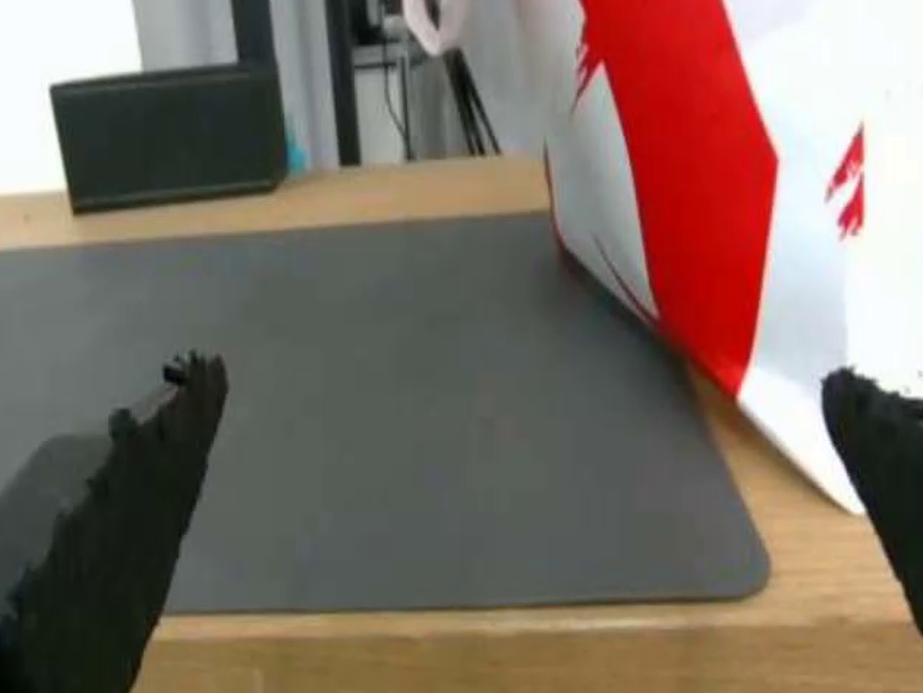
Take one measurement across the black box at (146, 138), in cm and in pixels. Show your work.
Actual span: about 21.8 cm
Endpoints: (60, 148), (283, 123)
Apparent span = sqrt((283 - 60)^2 + (148 - 123)^2) = 224 px
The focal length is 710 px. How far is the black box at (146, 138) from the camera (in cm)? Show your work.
Distance from the camera = focal length * actual span / apparent span = 710 * 21.8 / 224 = 69.1 cm
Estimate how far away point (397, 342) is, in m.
0.345
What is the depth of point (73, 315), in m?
0.433
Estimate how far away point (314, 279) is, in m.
0.442
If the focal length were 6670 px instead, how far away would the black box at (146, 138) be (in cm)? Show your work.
Distance from the camera = focal length * actual span / apparent span = 6670 * 21.8 / 224 = 649.1 cm
